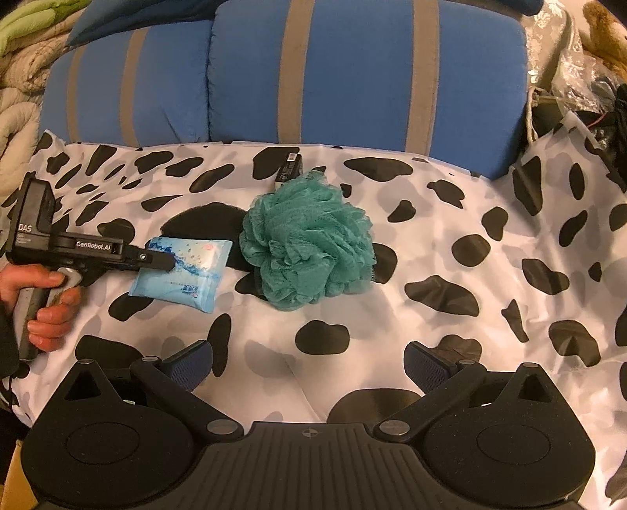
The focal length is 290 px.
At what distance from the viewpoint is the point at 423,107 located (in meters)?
0.391

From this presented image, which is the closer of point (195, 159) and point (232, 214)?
point (232, 214)

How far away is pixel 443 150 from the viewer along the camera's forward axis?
42.4 cm

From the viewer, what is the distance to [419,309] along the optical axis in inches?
10.97

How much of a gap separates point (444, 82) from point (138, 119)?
608mm

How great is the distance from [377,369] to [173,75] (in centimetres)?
63.6

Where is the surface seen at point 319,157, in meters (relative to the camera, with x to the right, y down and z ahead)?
(0.017, -0.194, 0.468)

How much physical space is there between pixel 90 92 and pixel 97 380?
2.542ft

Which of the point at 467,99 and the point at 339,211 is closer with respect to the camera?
the point at 339,211

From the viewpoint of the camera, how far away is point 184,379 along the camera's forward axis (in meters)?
0.100

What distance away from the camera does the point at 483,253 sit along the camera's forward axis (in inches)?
12.39

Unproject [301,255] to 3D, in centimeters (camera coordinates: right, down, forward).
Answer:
(-0.6, -1.4, 23.8)

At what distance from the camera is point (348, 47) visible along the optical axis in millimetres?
368

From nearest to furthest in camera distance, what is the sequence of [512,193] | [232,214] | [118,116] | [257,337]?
[257,337] < [232,214] < [512,193] < [118,116]

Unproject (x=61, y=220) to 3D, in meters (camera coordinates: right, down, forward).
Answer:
(-0.473, -0.100, 0.406)

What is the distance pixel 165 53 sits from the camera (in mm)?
435

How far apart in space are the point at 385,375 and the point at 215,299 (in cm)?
18.8

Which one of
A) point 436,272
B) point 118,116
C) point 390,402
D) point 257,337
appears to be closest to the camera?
point 390,402

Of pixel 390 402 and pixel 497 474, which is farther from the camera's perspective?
pixel 390 402

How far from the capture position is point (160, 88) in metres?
0.469

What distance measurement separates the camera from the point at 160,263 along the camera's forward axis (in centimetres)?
28.0

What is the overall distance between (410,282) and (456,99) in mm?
319

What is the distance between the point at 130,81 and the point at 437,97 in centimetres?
62.0
